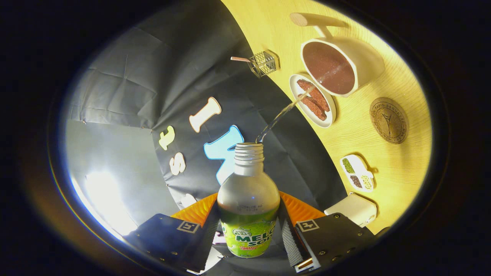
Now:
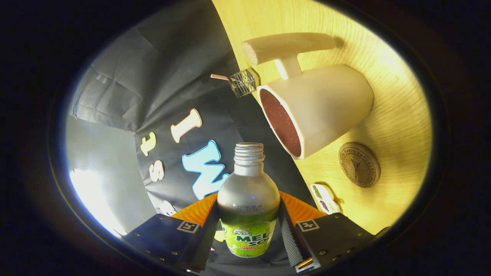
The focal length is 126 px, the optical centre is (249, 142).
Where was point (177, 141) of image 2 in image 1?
[197, 130]
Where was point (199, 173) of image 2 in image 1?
[223, 160]
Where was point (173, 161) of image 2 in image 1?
[194, 151]
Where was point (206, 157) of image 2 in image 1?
[229, 143]
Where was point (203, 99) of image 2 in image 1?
[220, 87]
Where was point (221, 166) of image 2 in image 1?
hidden
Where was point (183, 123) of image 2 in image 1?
[202, 112]
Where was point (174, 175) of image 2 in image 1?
[196, 165]
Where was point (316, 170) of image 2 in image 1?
[346, 141]
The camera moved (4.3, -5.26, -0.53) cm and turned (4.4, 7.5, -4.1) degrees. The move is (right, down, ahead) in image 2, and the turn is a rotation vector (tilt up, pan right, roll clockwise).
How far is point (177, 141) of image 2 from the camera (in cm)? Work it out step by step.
Same point in image 1: (197, 130)
Lens distortion: too large to triangulate
Estimated depth ≈ 79.1 cm
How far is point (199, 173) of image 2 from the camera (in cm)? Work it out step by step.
Same point in image 1: (223, 160)
Lens distortion: too large to triangulate
Estimated depth ≈ 69.1 cm
